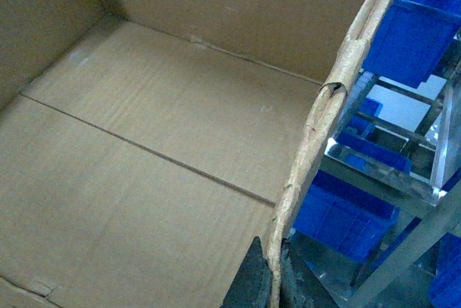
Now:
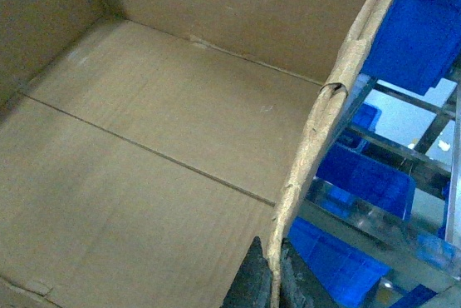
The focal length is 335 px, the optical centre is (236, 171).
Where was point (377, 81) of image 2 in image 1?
[379, 78]
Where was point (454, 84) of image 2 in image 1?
[444, 81]
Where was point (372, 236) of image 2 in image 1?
[376, 180]
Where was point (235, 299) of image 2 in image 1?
on the gripper
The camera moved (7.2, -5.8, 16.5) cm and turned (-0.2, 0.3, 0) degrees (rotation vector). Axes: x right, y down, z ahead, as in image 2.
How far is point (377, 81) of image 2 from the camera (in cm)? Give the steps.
Same point in image 1: (379, 78)
Lens distortion: small
Without the rotation = (379, 78) rotated by (0.2, -0.3, 0) degrees = (377, 77)
Parallax in y = 77 - 81 = -4 px, too small to triangulate
Estimated depth ~ 73.5 cm
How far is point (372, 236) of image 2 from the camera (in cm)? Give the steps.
Same point in image 1: (376, 180)
Lens distortion: small
Without the rotation = (376, 180) rotated by (0.2, -0.3, 0) degrees = (374, 179)
Parallax in y = 179 - 236 = -57 px
Pixels from centre = 179 - 171 = 8 px
Depth = (focal length * move down - pixels from centre * move ahead) / parallax = (335 * (-5.8) - 8 * 16.5) / (-57) = (-1943 - 132) / (-57) = -2075 / (-57) = 36.4 cm
